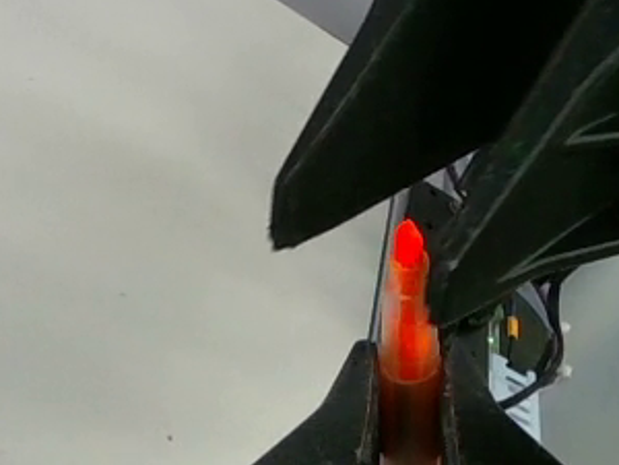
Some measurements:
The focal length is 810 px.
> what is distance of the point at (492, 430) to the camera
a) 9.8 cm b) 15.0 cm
a
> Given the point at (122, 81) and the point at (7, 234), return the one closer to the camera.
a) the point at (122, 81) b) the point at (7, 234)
b
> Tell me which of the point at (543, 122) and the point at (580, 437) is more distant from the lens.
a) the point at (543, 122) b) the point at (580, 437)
b
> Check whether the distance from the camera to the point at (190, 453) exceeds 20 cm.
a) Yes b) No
a
